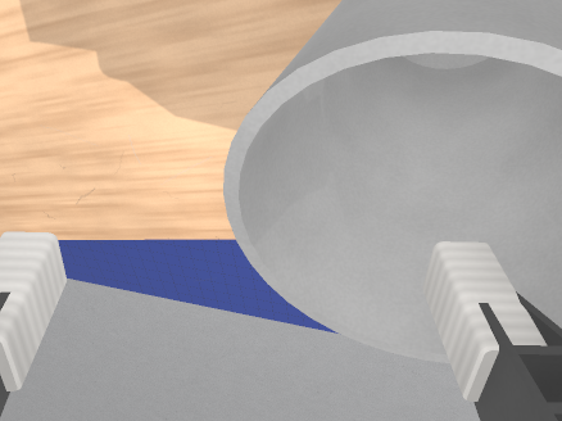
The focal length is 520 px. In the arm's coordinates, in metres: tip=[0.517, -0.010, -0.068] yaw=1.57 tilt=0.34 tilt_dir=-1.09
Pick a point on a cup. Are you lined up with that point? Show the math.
Cup: pixel (418, 140)
Going straight down, the gripper lands at: (249, 253)
Offset right in the picture ≈ 0.030 m
Offset up in the picture ≈ -0.010 m, after correcting for the viewing angle (in raw pixels, the point is above the landing spot)
Picture right, in the arm's axes = (cos(yaw), sin(yaw)) = (cos(1.57), sin(1.57)) = (0.001, 1.000)
Picture up, in the arm's axes = (-sin(yaw), cos(yaw)) = (-1.000, 0.001)
Move = offset right × picture right + offset up × picture up = 0.030 × (0.001, 1.000) + (-0.010) × (-1.000, 0.001) = (0.010, 0.030) m
Target = tip + move = (0.517, -0.010) + (0.010, 0.030) = (0.527, 0.020) m
Length of the move = √(0.010² + 0.030²) = 0.032 m
Lined up (within 0.02 m)? 0.032 ≥ 0.02, so no
